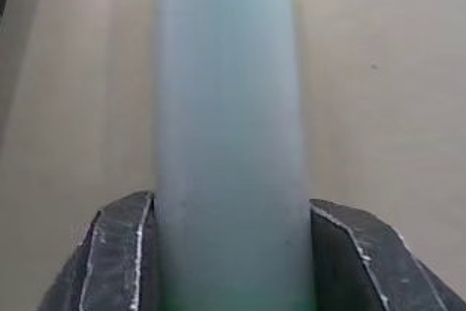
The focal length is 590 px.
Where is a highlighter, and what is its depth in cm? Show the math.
Position in the image: (220, 121)
Edges: (155, 209), (309, 207)
Size in pixels = sqrt((309 - 155)**2 + (209 - 207)**2) = 154 px
Actual size ~ 2.3 cm
Depth = focal length * actual size / size in pixels = 590 * 2.3 / 154 = 8.8 cm
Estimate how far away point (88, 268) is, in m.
0.072
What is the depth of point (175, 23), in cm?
9.5
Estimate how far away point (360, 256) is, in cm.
7.4
